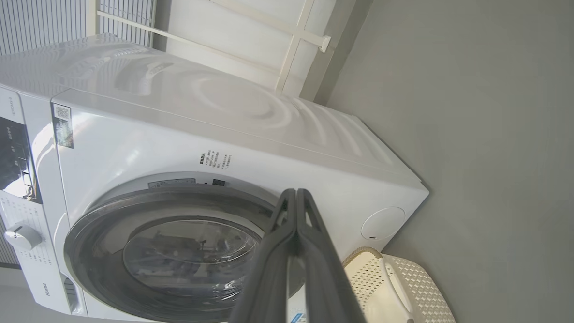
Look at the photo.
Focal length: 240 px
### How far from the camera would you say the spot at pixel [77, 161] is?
The depth is 15.1 inches.

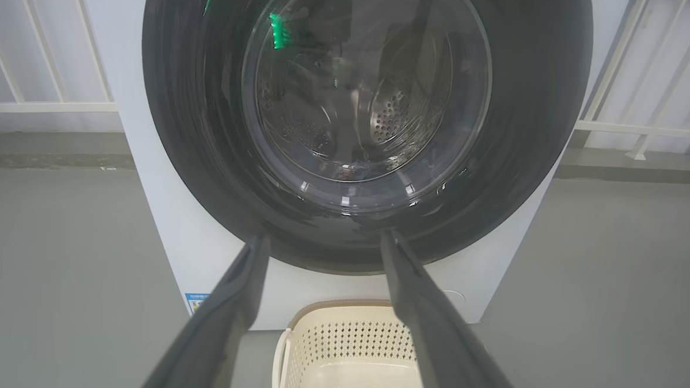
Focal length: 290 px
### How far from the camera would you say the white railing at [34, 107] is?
The depth is 37.6 inches.

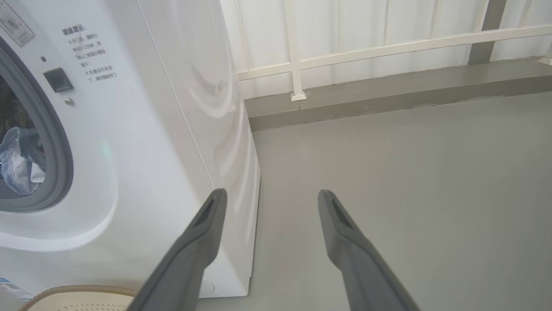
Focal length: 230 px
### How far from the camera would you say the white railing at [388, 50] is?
The depth is 42.5 inches.

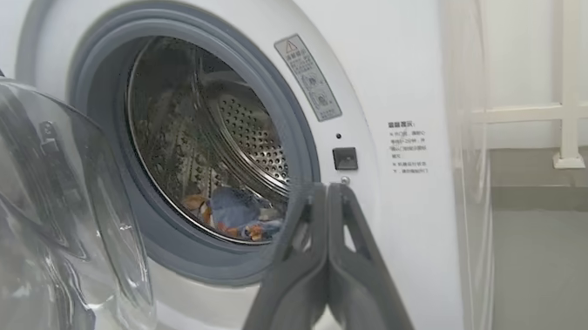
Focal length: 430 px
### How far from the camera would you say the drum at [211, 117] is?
The depth is 35.7 inches.

